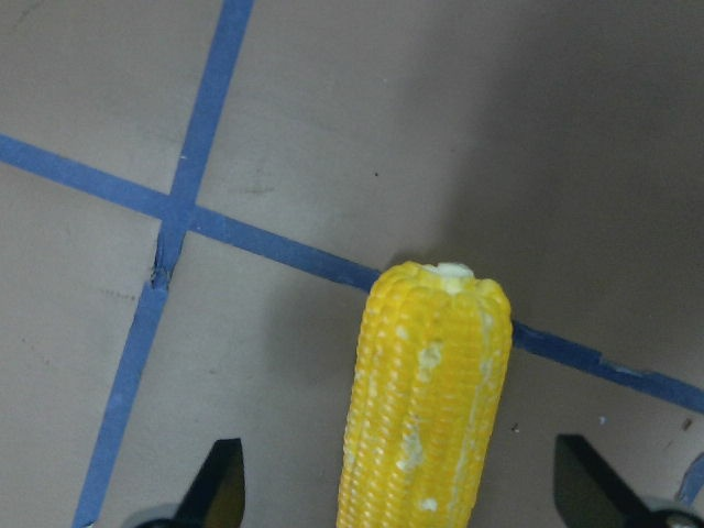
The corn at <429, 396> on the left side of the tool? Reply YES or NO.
NO

